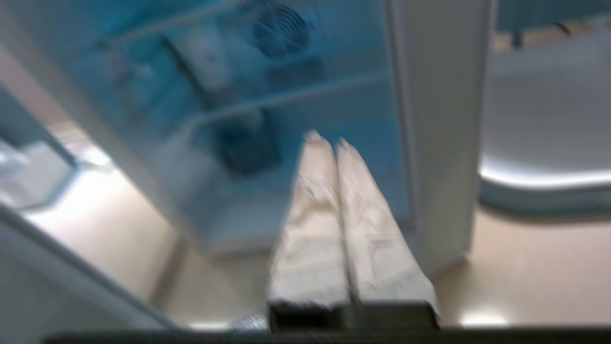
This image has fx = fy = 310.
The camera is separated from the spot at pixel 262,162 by 52.9 cm.
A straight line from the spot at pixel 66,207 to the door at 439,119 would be 87.4 cm long.
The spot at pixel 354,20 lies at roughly 43.5 cm from the camera.
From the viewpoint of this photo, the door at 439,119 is 24.8 cm away.
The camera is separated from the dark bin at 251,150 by 51.3 cm.
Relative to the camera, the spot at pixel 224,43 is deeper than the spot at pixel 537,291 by 10.8 cm.
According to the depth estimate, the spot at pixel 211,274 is 47.9 cm from the camera.
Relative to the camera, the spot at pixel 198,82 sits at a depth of 46.4 cm.
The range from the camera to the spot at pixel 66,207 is 75.7 cm.
